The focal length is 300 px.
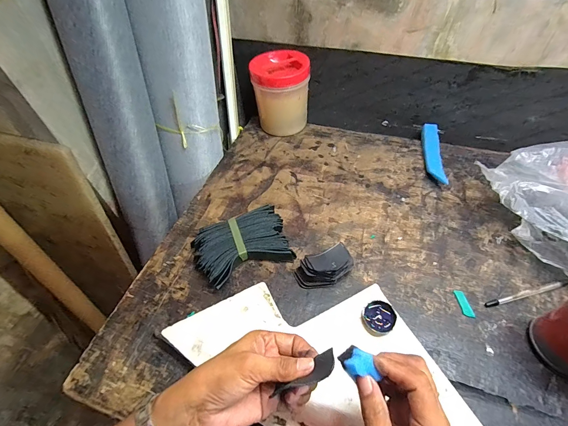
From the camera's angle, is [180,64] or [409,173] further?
[409,173]

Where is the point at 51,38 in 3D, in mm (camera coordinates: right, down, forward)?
(-347, -261, 456)

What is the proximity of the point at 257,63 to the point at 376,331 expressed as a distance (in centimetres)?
53.7

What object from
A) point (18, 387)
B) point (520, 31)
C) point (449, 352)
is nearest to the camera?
point (449, 352)

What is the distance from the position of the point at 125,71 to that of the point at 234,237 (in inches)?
12.28

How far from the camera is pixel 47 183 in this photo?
22.28 inches

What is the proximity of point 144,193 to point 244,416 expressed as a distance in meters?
0.457

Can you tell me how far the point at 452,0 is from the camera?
488 millimetres

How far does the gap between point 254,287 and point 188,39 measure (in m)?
0.396

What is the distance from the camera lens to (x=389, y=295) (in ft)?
1.376

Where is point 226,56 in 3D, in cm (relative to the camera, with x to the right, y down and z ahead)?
(-11.4, -31.1, 59.7)

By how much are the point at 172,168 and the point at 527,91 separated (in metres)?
0.689

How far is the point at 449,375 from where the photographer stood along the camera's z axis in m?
0.351

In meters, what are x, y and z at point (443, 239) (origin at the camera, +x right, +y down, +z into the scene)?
(0.261, 0.044, 0.475)

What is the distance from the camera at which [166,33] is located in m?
0.459

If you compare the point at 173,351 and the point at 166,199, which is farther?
the point at 166,199

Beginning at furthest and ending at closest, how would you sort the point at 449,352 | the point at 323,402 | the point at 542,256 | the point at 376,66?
the point at 376,66
the point at 542,256
the point at 449,352
the point at 323,402

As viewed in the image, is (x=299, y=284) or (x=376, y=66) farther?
(x=376, y=66)

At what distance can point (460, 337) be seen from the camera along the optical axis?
37.9 centimetres

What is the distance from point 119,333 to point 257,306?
0.624 feet

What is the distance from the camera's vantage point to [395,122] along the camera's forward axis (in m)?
0.675

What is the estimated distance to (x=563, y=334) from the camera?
12.44 inches

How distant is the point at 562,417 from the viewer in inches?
12.48
